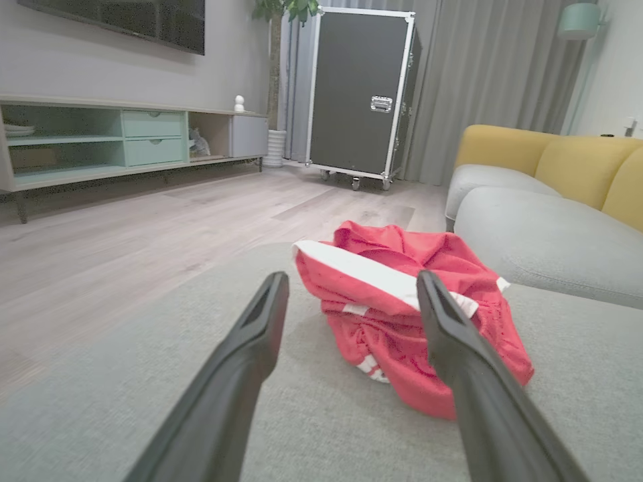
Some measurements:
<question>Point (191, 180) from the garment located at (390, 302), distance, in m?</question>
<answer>Straight line: 2.474m.</answer>
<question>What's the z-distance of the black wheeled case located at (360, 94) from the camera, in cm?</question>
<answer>Its depth is about 250.5cm.</answer>
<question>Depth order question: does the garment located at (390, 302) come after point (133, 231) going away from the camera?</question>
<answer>Nope.</answer>
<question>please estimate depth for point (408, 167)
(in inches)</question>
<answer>Its depth is about 141.0in.</answer>
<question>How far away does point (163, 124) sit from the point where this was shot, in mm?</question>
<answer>Around 1961mm.</answer>
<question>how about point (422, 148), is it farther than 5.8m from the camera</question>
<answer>Nope.</answer>
